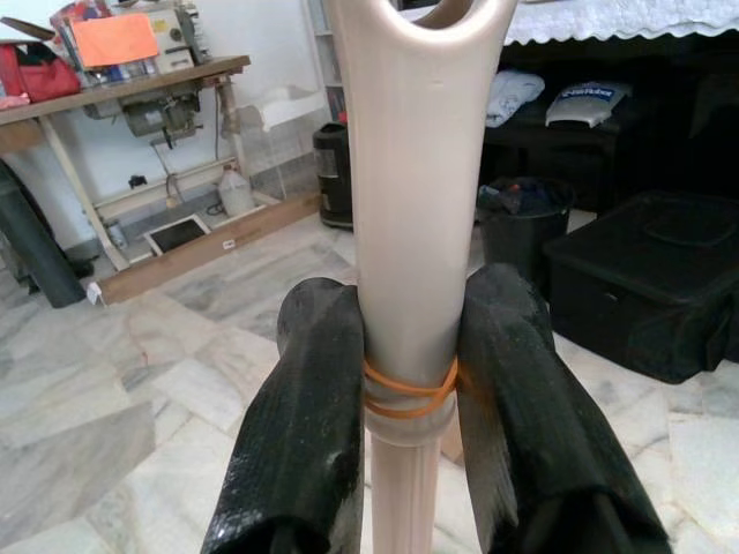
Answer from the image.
The broom handle located at x=418, y=208 has a depth from the camera of 73 millimetres.
The surface at x=445, y=70 has a depth from the camera of 63 millimetres.
The surface at x=365, y=118 has a depth from the camera of 69 millimetres.
The surface at x=412, y=221 has a depth from the camera of 74 millimetres.
The surface at x=701, y=382 has a depth from the camera of 993 millimetres.
The surface at x=392, y=477 has a depth from the camera of 116 millimetres.
